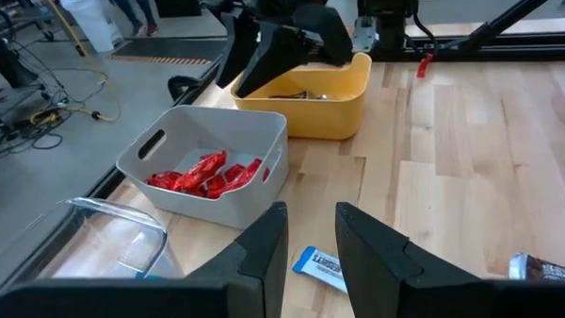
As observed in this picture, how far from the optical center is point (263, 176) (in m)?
0.343

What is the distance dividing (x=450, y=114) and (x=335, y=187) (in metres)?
0.222

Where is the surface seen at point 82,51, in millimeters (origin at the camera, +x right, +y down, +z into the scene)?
(-2417, -1297, 3672)

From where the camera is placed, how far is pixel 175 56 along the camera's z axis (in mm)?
3143

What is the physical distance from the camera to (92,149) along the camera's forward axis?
2.147 m

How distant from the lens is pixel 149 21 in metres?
3.767

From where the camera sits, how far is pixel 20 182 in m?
2.019

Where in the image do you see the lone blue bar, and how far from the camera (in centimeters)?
(321, 267), 30.7 centimeters

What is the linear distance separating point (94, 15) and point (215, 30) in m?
1.313

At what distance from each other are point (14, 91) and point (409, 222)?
12.575 ft

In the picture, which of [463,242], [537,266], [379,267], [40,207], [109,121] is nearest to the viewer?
[379,267]

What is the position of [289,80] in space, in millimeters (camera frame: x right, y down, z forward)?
(13, -140, 550)

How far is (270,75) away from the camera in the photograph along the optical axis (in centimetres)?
31.8

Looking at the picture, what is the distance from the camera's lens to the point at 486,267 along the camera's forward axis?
289mm

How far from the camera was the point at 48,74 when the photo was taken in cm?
328.1

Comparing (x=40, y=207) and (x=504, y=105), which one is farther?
(x=40, y=207)

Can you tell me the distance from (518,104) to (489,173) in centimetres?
16.2

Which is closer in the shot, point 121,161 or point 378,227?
point 378,227
